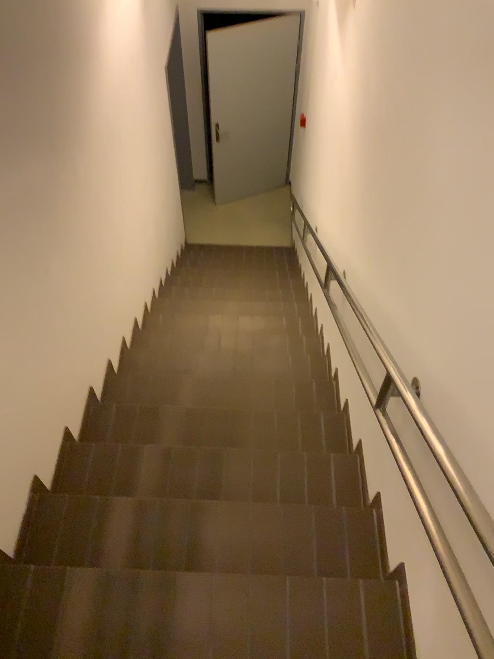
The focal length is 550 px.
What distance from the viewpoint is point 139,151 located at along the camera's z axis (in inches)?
134

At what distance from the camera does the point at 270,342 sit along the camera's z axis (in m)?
3.37

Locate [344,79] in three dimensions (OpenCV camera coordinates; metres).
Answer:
(0.52, -1.27, 2.85)

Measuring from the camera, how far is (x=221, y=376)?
2941 mm

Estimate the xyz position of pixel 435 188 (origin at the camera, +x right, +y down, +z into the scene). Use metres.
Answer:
(0.47, -0.34, 1.36)

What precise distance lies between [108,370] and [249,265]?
7.93 ft

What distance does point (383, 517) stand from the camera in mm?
1791

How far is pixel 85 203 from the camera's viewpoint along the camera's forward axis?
235 centimetres

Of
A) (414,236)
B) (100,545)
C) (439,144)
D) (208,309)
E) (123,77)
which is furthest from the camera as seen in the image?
(208,309)

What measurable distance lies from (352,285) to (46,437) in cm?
143

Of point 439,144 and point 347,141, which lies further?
point 347,141

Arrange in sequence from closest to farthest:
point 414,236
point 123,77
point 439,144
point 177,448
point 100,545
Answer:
point 439,144
point 414,236
point 100,545
point 177,448
point 123,77

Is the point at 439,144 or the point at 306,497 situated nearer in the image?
the point at 439,144

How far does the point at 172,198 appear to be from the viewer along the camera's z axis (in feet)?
15.4

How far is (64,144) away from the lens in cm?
208

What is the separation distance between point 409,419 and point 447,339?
0.41m

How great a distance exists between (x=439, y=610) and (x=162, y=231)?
3.48 m

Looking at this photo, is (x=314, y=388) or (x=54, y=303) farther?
(x=314, y=388)

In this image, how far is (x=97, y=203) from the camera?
255 centimetres

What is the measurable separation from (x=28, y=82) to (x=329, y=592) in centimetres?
180

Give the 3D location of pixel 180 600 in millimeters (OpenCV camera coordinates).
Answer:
(-185, 780, 1536)

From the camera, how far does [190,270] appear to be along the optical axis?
4.80 m

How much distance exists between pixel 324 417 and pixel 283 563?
0.91 m
